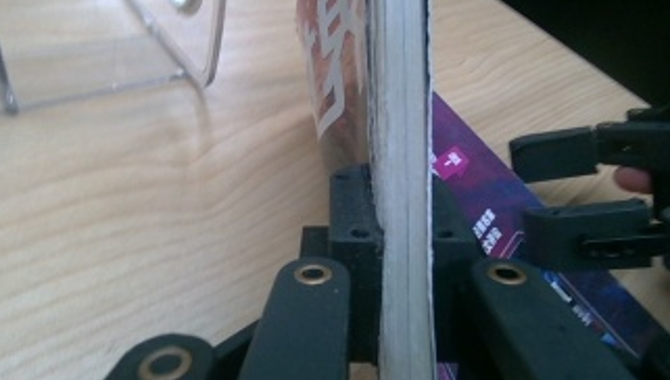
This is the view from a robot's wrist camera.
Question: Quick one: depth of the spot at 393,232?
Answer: 7.9 cm.

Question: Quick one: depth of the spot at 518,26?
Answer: 40.4 cm.

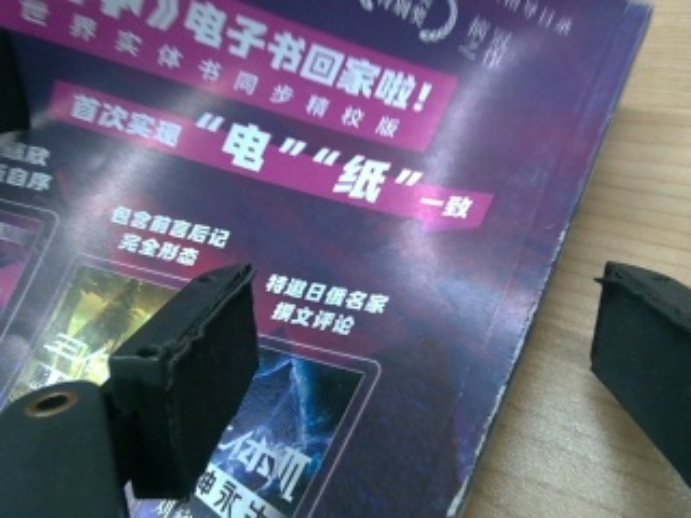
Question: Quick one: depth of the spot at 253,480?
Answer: 11.0 cm.

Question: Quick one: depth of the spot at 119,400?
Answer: 6.3 cm.

